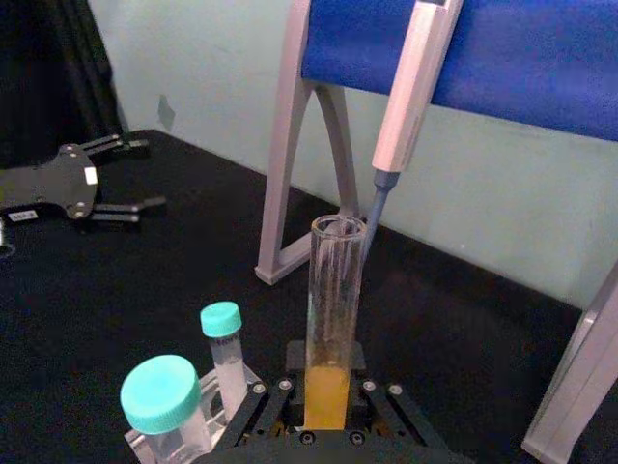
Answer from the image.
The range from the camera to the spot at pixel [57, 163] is 33.0 centimetres.
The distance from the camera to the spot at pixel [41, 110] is 81.3 centimetres.
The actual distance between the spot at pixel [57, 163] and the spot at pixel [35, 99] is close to 62.9 centimetres.
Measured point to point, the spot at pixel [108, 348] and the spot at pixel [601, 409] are 40.7 centimetres apart.
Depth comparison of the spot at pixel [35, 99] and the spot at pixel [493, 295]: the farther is the spot at pixel [35, 99].
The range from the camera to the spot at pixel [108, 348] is 34.2 centimetres.
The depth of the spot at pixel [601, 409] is 28.5 centimetres.
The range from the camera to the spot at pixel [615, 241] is 32.9 centimetres.
